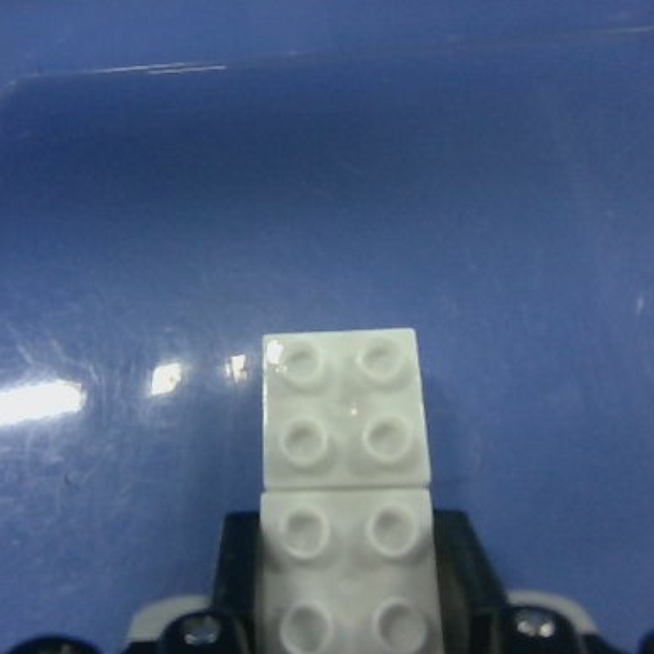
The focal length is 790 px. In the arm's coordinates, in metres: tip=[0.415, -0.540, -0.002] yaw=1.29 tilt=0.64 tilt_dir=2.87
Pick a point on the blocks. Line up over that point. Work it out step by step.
Blocks: at (343, 514)
Where the gripper would land: (345, 561)
Offset right in the image ≈ 0.000 m
Offset up in the image ≈ 0.005 m
Image right, in the arm's axes = (cos(yaw), sin(yaw)) = (cos(1.29), sin(1.29)) = (0.277, 0.961)
Image up, in the arm's axes = (-sin(yaw), cos(yaw)) = (-0.961, 0.277)
Move = offset right × image right + offset up × image up = 0.000 × (0.277, 0.961) + 0.005 × (-0.961, 0.277) = (-0.005, 0.001) m
Target = tip + move = (0.415, -0.540) + (-0.005, 0.001) = (0.410, -0.539) m
Distance to move = √((-0.005)² + 0.001²) = 0.005 m
Lined up already (within 0.02 m)? 0.005 < 0.02, so yes
